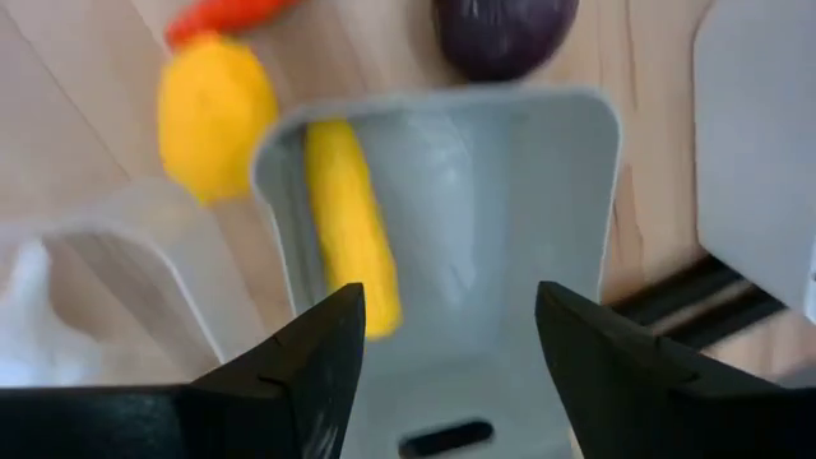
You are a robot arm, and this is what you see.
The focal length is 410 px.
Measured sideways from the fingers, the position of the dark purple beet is 2.4 centimetres right.
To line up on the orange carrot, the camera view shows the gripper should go up.
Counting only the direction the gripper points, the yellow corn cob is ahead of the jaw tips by 8.8 centimetres.
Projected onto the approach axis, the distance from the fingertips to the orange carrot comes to 8.7 centimetres.
